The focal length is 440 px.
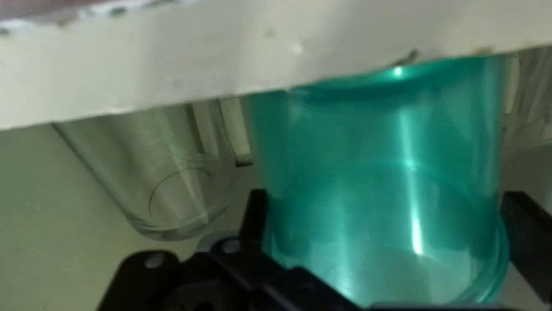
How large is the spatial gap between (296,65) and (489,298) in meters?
0.12

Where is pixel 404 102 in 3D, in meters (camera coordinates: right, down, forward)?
(0.038, -0.015, 0.126)

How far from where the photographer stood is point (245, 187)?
0.909 ft

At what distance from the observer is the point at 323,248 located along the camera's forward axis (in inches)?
5.89

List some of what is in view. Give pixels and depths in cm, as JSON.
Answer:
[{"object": "teal tumbler", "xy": [381, 181], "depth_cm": 13.9}]

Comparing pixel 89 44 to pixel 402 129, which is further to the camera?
pixel 402 129

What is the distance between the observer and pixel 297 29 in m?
0.08

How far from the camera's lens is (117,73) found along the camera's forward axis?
0.277ft

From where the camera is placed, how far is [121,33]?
0.08 meters

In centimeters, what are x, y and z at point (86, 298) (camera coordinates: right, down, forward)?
(-9.4, 7.1, 22.4)

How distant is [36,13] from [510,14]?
3.35 inches

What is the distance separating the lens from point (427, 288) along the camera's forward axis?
0.484 feet

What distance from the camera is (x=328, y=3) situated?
7.5 centimetres

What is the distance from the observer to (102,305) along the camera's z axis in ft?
0.31

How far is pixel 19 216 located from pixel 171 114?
0.08 meters

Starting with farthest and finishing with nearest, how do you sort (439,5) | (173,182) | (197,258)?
(173,182) → (197,258) → (439,5)

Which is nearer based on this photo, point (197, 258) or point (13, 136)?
point (197, 258)

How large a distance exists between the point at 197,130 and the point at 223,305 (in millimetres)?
162
